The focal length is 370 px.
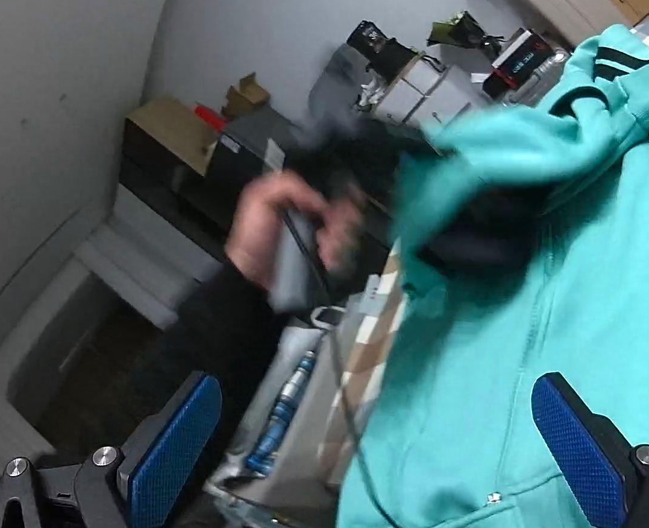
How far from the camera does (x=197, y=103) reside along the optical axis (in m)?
2.64

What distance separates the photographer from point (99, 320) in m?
3.63

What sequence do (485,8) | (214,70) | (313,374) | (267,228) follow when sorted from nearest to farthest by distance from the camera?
(267,228) → (313,374) → (485,8) → (214,70)

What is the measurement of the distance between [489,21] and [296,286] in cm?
203.3

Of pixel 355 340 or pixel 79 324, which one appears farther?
pixel 79 324

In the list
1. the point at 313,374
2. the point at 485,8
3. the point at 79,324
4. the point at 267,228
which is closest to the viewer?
the point at 267,228

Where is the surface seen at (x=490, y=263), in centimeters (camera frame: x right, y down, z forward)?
(14.2, -0.1, 29.8)

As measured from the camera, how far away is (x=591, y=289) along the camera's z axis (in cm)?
21.2

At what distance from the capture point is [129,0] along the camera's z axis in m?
1.71

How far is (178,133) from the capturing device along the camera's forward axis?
2.52m

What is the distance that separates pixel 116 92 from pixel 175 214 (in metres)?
1.15

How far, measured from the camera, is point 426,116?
1.62m

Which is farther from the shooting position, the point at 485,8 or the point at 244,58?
the point at 244,58

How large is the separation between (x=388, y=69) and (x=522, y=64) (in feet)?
2.23

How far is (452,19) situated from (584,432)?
1932mm

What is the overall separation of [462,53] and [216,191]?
5.887 ft

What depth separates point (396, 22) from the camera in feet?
5.75

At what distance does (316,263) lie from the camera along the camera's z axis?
231 millimetres

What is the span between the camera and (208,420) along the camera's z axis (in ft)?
0.34

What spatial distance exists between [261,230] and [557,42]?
154.7 cm

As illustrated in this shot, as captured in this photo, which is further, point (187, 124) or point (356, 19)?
point (187, 124)

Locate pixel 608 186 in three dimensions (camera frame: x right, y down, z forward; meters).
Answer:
(0.243, -0.069, 0.248)

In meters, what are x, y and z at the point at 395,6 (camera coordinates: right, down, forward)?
(0.339, -1.434, 1.691)
